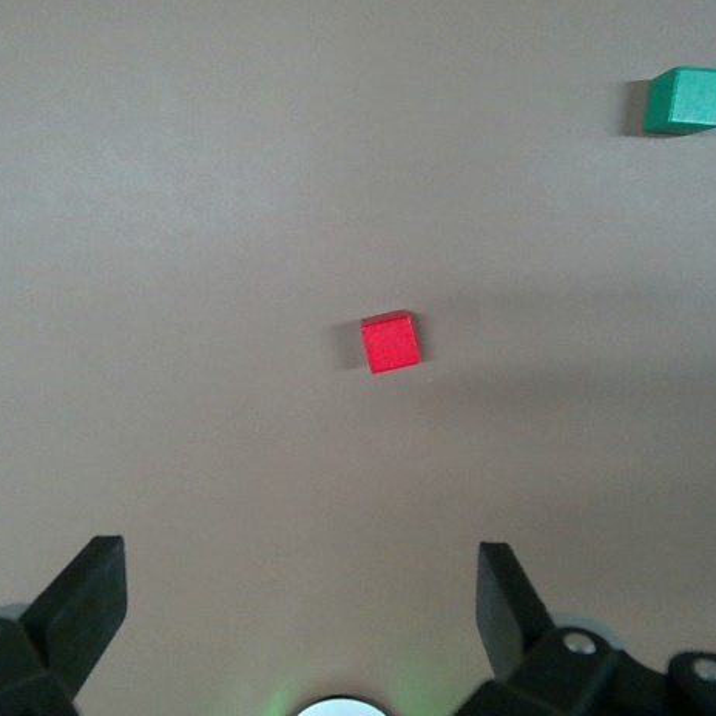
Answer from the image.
The real width of the red block at pixel x=388, y=334 is roughly 50 millimeters.
Along the camera's viewing axis, the red block at pixel x=388, y=334 is 588 millimeters out.
